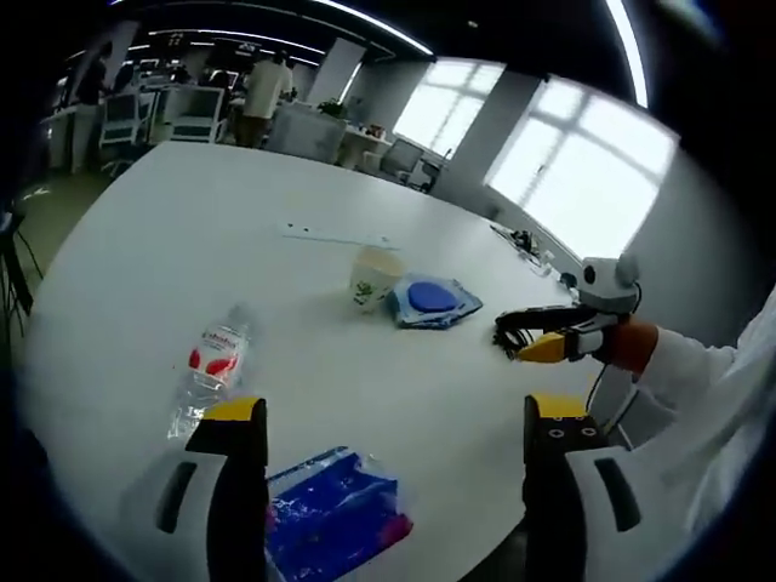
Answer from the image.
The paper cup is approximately 6.0 cm in width.
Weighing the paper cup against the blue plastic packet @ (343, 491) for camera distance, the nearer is the blue plastic packet.
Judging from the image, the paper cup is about 8.9 cm long.
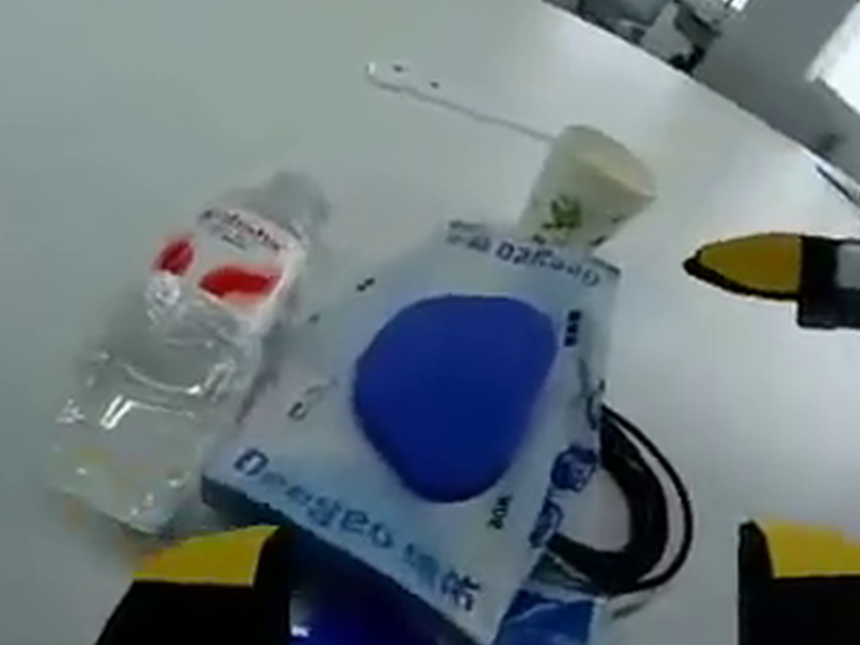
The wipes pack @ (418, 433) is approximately 13.2 cm in width.
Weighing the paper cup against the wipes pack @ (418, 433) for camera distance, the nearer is the wipes pack.
